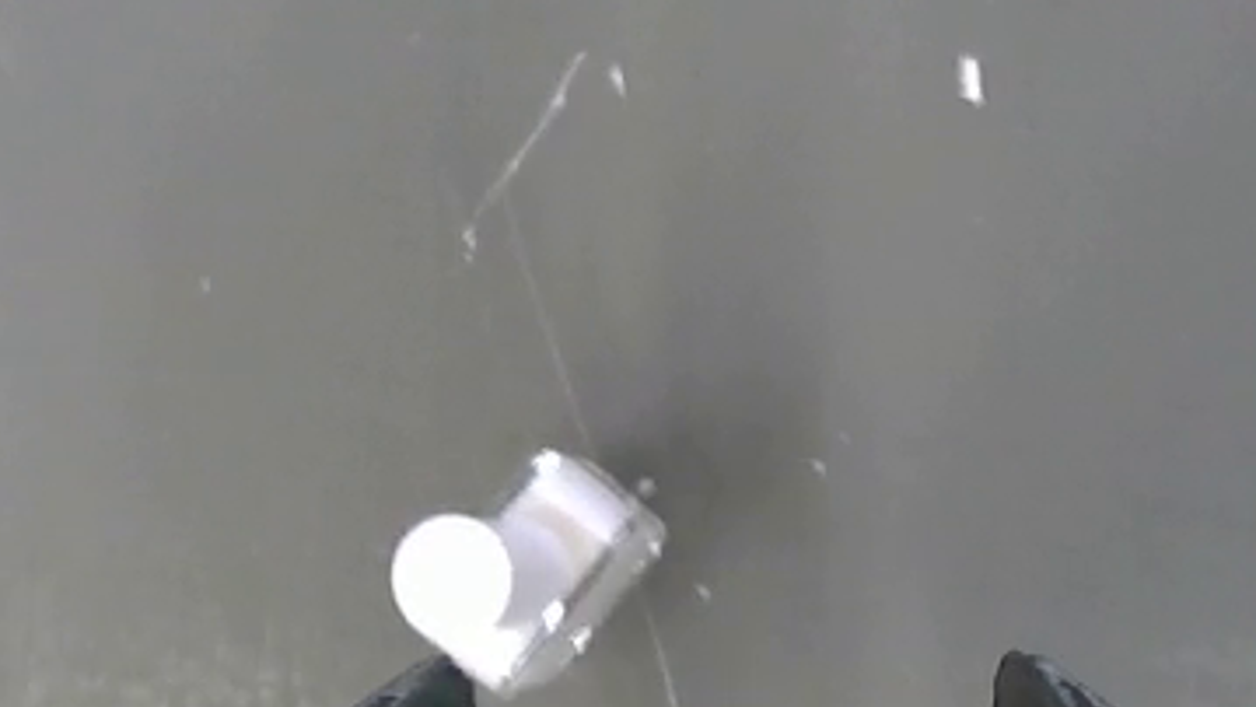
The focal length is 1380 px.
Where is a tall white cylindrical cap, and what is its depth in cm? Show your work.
Location: (456, 565)
Edge pixels: (397, 604), (506, 549)
Size in pixels = √((506 − 397)² + (604 − 549)²) = 122 px
True size ≈ 1.5 cm
Distance = focal length × true size / size in pixels = 1380 × 1.5 / 122 = 17.0 cm
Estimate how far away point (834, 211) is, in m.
0.235
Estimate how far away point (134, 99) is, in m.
0.246
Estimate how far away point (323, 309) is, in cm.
24.2
